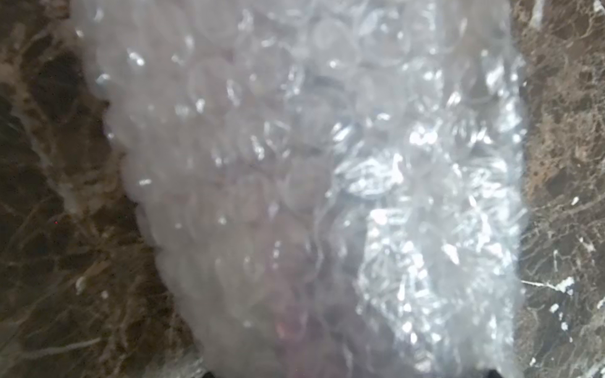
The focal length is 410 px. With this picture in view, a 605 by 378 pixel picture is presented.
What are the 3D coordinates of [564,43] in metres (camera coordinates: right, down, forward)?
(0.109, -0.056, 0.157)

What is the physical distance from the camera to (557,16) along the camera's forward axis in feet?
0.507

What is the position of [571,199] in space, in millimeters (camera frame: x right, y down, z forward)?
(115, 4, 166)

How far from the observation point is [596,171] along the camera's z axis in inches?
6.63

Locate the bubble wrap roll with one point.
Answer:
(306, 109)

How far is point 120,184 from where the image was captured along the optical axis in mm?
119

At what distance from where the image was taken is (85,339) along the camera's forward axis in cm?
12.1

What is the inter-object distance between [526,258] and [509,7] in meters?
0.094

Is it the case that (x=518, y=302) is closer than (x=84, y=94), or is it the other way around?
(x=84, y=94)

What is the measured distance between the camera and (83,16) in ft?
0.367

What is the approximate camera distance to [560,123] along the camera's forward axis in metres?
0.160

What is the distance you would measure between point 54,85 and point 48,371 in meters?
0.070

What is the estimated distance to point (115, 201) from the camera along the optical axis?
0.391 ft

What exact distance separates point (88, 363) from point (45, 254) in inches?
1.18

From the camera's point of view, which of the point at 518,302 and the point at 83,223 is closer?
the point at 83,223

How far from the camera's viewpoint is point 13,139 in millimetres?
112

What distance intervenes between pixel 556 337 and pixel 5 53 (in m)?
0.213
